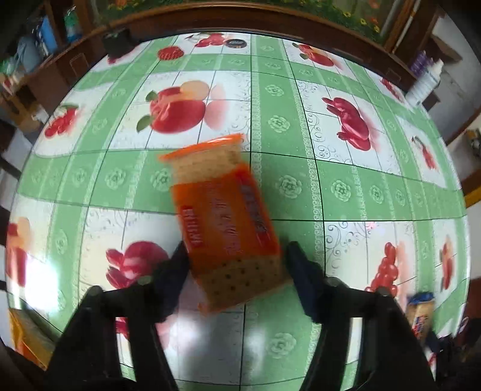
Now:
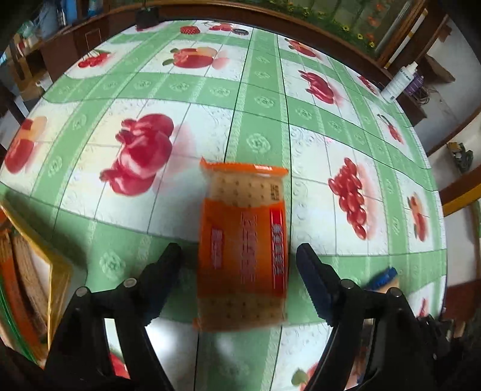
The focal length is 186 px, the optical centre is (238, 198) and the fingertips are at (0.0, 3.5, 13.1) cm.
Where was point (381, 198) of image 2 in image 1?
[415, 273]
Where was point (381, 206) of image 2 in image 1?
[414, 283]
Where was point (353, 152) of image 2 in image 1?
[394, 228]
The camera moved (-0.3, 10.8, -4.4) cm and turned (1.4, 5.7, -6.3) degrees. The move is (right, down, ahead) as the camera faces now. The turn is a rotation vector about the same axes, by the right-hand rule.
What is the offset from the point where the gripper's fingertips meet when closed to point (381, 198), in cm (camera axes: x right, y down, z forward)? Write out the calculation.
In image 1: (415, 273)
Lens distortion: too large to triangulate
Depth by eye ~ 18.0 cm
Right of the camera ~ 17.7 cm
Down from the camera ~ 0.0 cm
Offset = (right, down, depth) - fingertips = (17.7, 0.0, 18.0) - (0.0, 3.5, 13.1) = (17.7, -3.5, 4.9) cm
Between the fingers? no
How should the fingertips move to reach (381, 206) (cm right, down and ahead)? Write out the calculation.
In image 1: (414, 283)
Lens distortion: too large to triangulate
Depth by eye ~ 17.5 cm
Right of the camera ~ 17.3 cm
Down from the camera ~ 1.0 cm
Offset = (right, down, depth) - fingertips = (17.3, 1.0, 17.5) - (0.0, 3.5, 13.1) = (17.3, -2.5, 4.4) cm
Between the fingers? no
